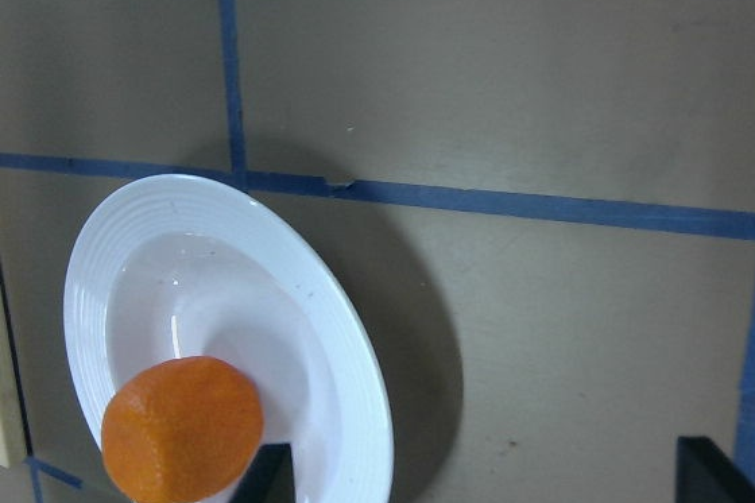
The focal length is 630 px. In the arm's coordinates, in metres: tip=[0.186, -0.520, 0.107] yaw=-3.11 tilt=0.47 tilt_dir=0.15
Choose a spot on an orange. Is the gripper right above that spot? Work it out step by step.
Orange: pixel (184, 424)
Spot straight below the gripper: (582, 328)
Gap right in the picture ≈ -0.174 m
Gap up in the picture ≈ -0.054 m
Picture right, in the arm's axes = (cos(yaw), sin(yaw)) = (cos(-3.11), sin(-3.11)) = (-1.000, -0.032)
Picture up, in the arm's axes = (-sin(yaw), cos(yaw)) = (0.032, -1.000)
Move = gap right × picture right + gap up × picture up = -0.174 × (-1.000, -0.032) + (-0.054) × (0.032, -1.000) = (0.172, 0.060) m
New position = tip + move = (0.186, -0.520) + (0.172, 0.060) = (0.358, -0.460) m
Distance to move = √(0.172² + 0.060²) = 0.182 m
Lined up (within 0.02 m)? 0.182 ≥ 0.02, so no
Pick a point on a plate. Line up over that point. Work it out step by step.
Plate: pixel (184, 269)
Spot straight below the gripper: (582, 328)
Gap right in the picture ≈ -0.208 m
Gap up in the picture ≈ 0.011 m
Picture right, in the arm's axes = (cos(yaw), sin(yaw)) = (cos(-3.11), sin(-3.11)) = (-1.000, -0.032)
Picture up, in the arm's axes = (-sin(yaw), cos(yaw)) = (0.032, -1.000)
Move = gap right × picture right + gap up × picture up = -0.208 × (-1.000, -0.032) + 0.011 × (0.032, -1.000) = (0.208, -0.004) m
New position = tip + move = (0.186, -0.520) + (0.208, -0.004) = (0.394, -0.524) m
Distance to move = √(0.208² + (-0.004)²) = 0.208 m
Already lined up (within 0.02 m)? 0.208 ≥ 0.02, so no
